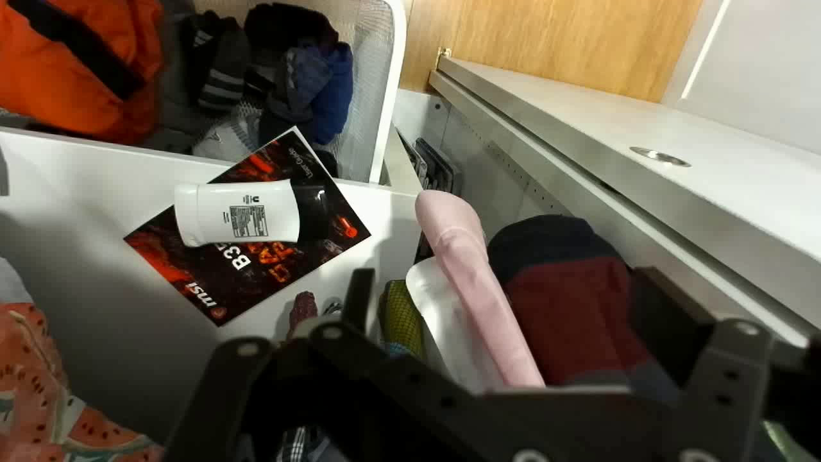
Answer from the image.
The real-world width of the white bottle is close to 60 millimeters.
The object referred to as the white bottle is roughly 146 millimeters long.
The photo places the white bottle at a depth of 467 millimeters.
